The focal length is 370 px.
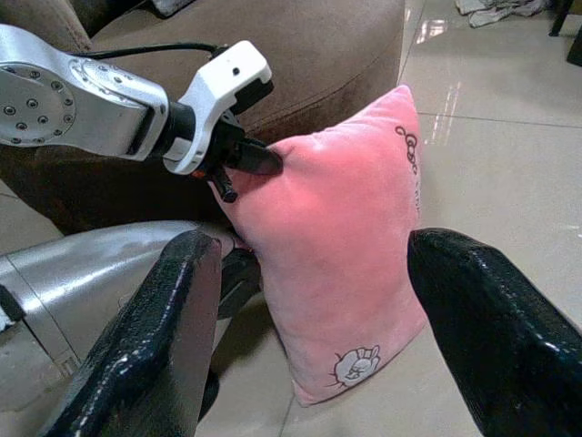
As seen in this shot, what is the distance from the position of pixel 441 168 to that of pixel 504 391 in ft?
2.58

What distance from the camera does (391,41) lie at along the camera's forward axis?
492mm

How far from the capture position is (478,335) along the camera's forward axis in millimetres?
71

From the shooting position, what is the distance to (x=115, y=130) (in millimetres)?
256

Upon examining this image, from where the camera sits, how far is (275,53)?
0.43 meters

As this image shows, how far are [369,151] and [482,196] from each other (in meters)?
0.43

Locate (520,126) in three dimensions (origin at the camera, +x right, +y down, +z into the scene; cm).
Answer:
(52.2, -20.4, 84.5)

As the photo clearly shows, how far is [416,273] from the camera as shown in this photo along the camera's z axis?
95 mm

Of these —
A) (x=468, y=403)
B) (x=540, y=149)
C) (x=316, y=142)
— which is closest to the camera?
(x=468, y=403)

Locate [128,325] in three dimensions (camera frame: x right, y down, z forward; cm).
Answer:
(-2.7, 1.8, 6.2)

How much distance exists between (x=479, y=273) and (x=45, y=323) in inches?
11.16

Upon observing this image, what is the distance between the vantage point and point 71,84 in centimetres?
22.1

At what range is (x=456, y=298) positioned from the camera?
3.05 inches

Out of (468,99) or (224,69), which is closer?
(224,69)

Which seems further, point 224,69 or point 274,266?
point 274,266

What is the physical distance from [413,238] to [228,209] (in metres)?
0.31

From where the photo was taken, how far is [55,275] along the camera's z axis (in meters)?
0.27

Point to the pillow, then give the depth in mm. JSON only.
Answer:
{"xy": [350, 247], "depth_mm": 411}
